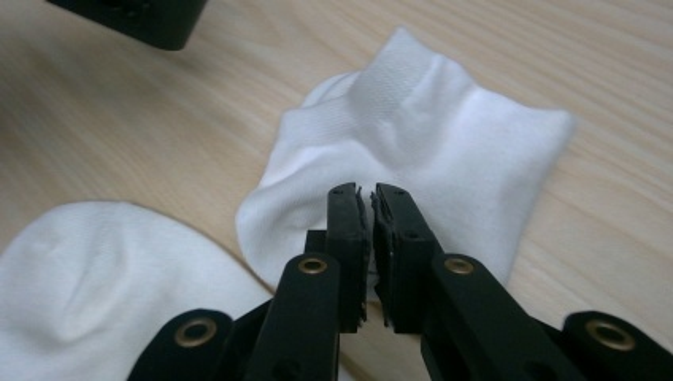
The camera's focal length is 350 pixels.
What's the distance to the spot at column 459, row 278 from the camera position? Around 6.2 centimetres.
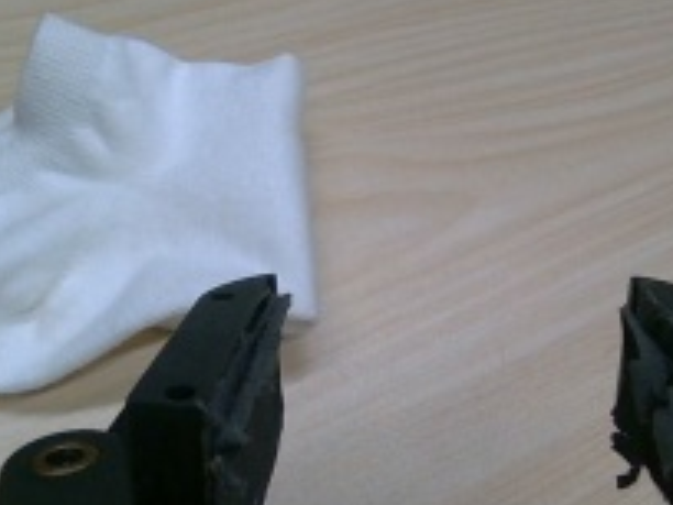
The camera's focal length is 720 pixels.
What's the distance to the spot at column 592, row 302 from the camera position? Around 19.1 centimetres.
